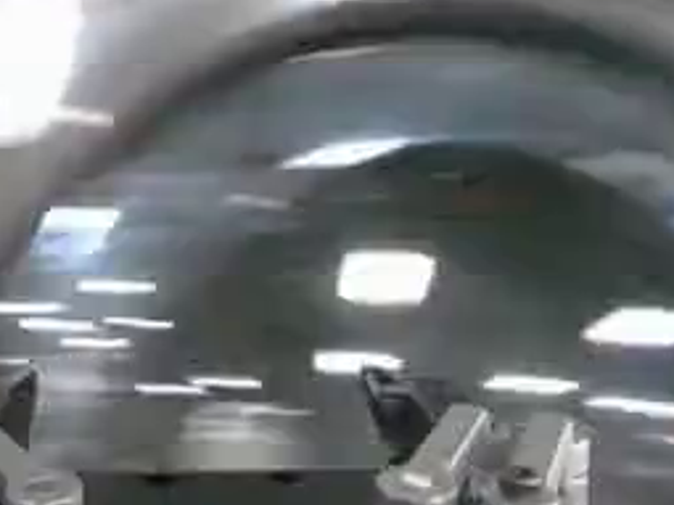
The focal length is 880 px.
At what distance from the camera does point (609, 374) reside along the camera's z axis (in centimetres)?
42.2

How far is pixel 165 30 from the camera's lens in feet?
1.252

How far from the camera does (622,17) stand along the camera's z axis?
1.397ft

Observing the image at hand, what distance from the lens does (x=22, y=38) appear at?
0.371 m

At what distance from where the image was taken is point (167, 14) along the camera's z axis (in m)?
0.382

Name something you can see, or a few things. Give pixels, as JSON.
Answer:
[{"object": "round door", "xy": [474, 265]}]

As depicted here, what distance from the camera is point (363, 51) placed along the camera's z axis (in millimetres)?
405
